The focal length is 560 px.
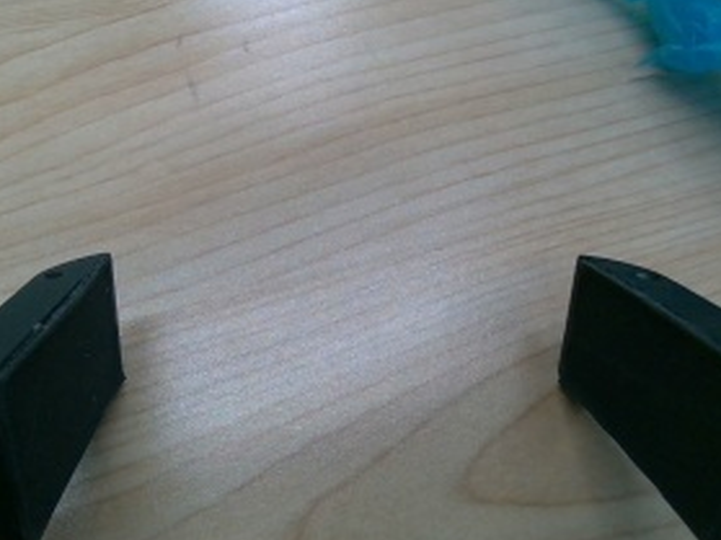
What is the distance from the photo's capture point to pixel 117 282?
105 millimetres

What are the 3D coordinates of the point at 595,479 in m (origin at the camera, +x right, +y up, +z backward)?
(0.039, -0.035, -0.099)

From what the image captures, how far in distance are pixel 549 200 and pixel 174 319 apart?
0.081 metres

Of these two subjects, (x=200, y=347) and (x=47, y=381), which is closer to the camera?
(x=47, y=381)

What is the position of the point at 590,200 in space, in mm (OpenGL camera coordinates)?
(48, 15, -126)

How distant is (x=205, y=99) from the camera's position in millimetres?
127

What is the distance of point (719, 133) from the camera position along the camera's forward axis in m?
0.138

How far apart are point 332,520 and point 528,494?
0.033 metres

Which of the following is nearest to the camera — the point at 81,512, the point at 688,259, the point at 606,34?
the point at 81,512

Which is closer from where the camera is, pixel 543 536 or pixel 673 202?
pixel 543 536

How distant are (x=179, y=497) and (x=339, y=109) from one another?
0.089 metres

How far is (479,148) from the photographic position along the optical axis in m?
0.129

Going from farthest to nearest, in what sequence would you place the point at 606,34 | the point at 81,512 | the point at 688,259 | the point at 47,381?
1. the point at 606,34
2. the point at 688,259
3. the point at 81,512
4. the point at 47,381

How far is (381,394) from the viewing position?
101 mm

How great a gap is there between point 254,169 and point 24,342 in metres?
0.068

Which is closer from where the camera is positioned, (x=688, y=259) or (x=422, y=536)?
(x=422, y=536)

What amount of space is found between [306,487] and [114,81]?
3.99 inches

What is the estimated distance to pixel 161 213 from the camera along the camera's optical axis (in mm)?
112

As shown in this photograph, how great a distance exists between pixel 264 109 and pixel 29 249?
60 mm

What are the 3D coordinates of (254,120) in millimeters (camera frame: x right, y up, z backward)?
(-25, 35, -126)

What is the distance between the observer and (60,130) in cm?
11.9

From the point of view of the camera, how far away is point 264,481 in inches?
3.62

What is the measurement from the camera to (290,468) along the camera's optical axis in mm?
93
